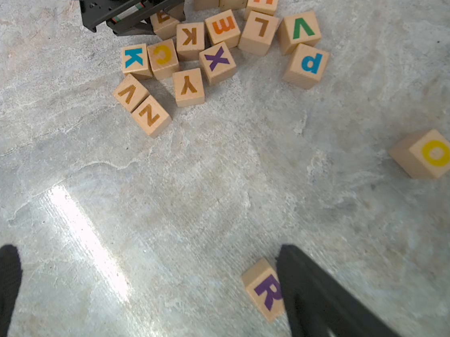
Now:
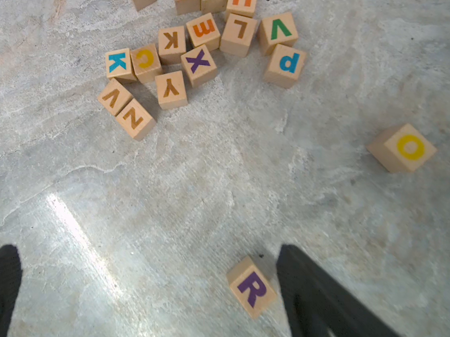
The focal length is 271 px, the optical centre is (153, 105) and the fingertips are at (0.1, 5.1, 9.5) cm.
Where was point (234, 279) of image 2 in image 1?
[251, 281]
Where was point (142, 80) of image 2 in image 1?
[157, 76]
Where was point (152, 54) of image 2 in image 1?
[170, 50]
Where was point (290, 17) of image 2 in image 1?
[313, 17]
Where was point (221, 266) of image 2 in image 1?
[236, 267]
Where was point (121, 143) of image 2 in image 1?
[135, 139]
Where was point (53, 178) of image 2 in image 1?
[66, 173]
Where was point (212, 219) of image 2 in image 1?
[227, 220]
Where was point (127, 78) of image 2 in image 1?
[143, 74]
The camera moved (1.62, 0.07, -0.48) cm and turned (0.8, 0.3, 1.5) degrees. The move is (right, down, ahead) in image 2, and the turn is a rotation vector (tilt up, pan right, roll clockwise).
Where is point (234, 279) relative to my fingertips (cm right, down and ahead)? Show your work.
Same point in image 1: (251, 281)
Lens distortion: small
With the camera's turn undone = (251, 281) rotated by (-0.8, -0.3, -1.5) degrees = (255, 283)
Disparity in x = 255 - 234 = 21 px
Pixels from centre = 255 - 153 = 102 px
Depth = (focal length * move right - pixels from centre * move ahead) / disparity = (271 * 1.62 - 102 * (-0.48)) / 21 = (439.02 - (-48.96)) / 21 = 487.98 / 21 = 23.2 cm
Right of the camera ~ 7.0 cm
Down from the camera ~ 14.0 cm
Offset = (right, down, depth) - fingertips = (7.0, 14.0, 23.2) - (0.1, 5.1, 9.5) = (6.9, 8.9, 13.7) cm
Between the fingers? no
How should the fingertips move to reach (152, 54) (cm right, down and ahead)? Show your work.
Same point in image 1: (170, 50)
Lens distortion: small
With the camera's turn undone = (170, 50) rotated by (-0.8, -0.3, -1.5) degrees = (167, 54)
Disparity in x = 167 - 152 = 15 px
Pixels from centre = 167 - 153 = 14 px
Depth = (focal length * move right - pixels from centre * move ahead) / disparity = (271 * 1.62 - 14 * (-0.48)) / 15 = (439.02 - (-6.72)) / 15 = 445.74 / 15 = 29.7 cm
Right of the camera ~ -0.1 cm
Down from the camera ~ -5.3 cm
Offset = (right, down, depth) - fingertips = (-0.1, -5.3, 29.7) - (0.1, 5.1, 9.5) = (-0.2, -10.4, 20.2) cm
Between the fingers? no
